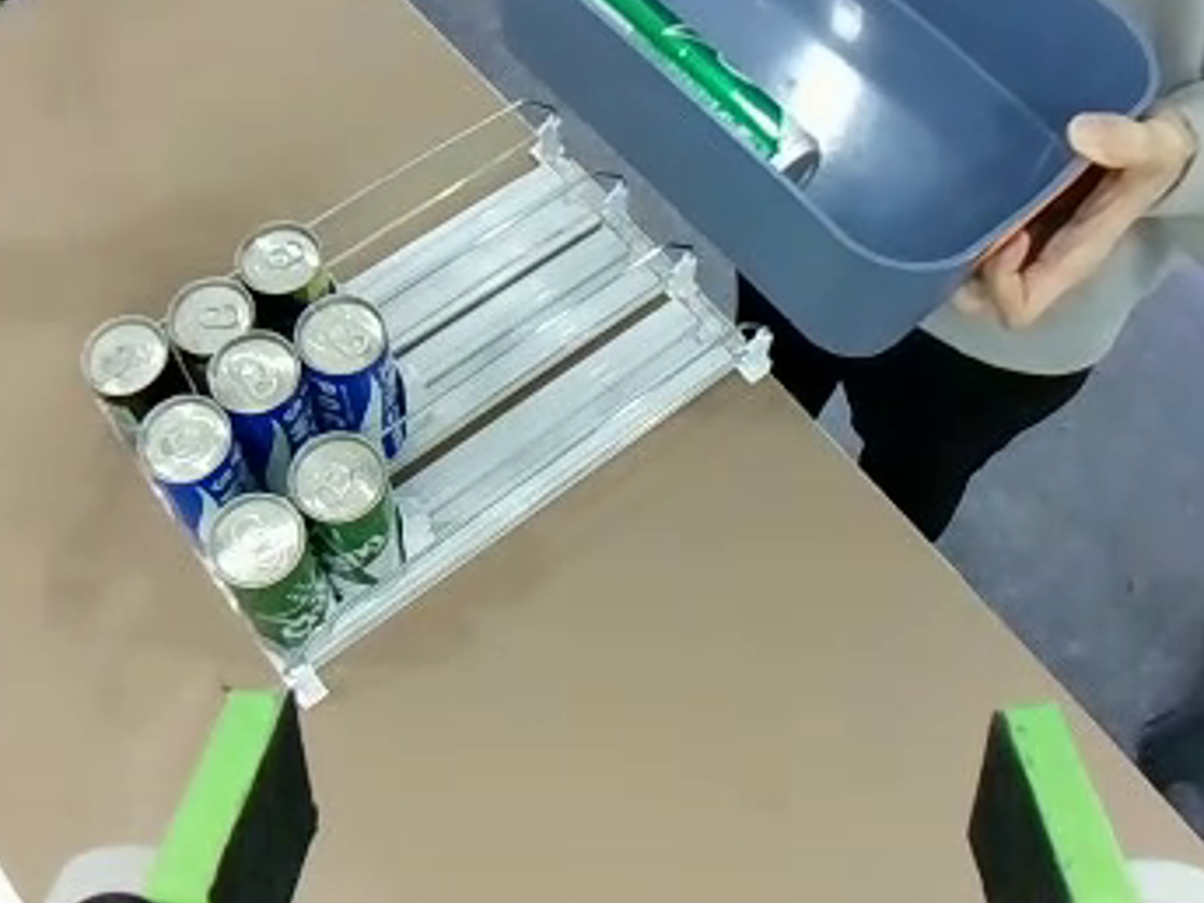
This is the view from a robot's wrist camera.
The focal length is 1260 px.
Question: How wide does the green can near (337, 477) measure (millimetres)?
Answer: roughly 46 mm

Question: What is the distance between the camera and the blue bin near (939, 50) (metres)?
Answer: roughly 0.675 m

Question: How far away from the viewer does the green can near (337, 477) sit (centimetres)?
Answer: roughly 64.6 cm

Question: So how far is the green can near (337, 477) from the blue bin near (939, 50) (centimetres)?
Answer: roughly 40.3 cm

